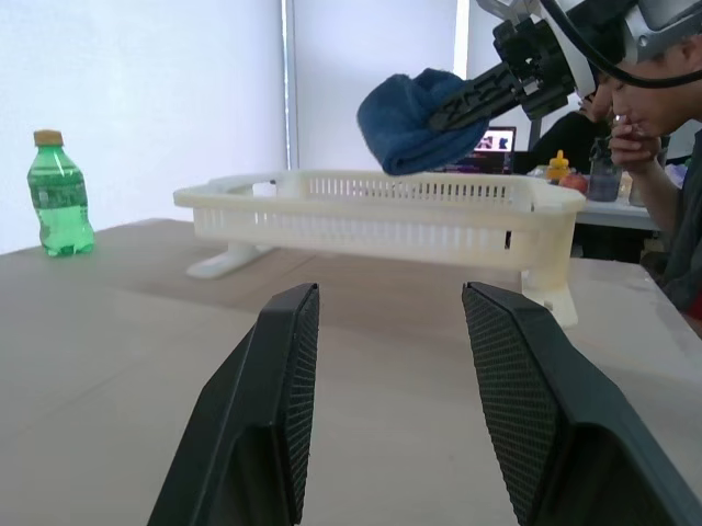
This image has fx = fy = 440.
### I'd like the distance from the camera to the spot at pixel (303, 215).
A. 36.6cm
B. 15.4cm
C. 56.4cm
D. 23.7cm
A

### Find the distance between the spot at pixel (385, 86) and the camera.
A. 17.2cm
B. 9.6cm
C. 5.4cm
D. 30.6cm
D

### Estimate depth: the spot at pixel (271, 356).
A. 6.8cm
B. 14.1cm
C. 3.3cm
A

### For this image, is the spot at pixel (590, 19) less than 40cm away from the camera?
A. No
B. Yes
B

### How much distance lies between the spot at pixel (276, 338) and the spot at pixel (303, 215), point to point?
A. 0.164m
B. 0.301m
B

